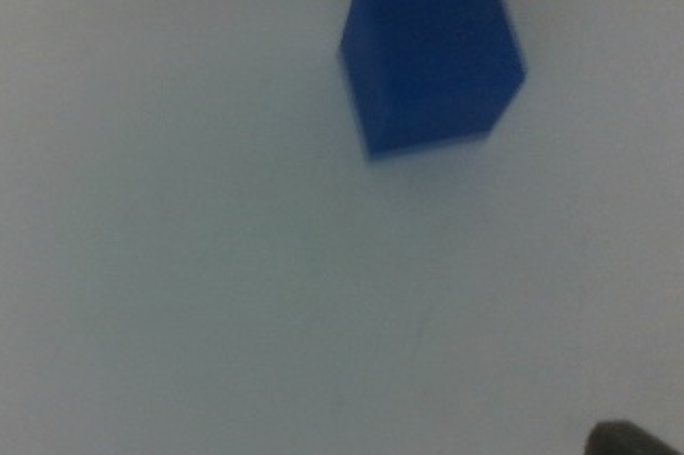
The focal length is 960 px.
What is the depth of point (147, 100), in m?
0.39
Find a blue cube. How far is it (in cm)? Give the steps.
Location: (433, 62)
Opposite edges: (349, 71), (513, 38)
Apparent size = sqrt((513 - 349)^2 + (71 - 38)^2) = 167 px
Real size: about 6.4 cm
Distance = focal length * real size / apparent size = 960 * 6.4 / 167 = 36.8 cm
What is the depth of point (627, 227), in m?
0.38
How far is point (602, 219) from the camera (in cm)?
38.0
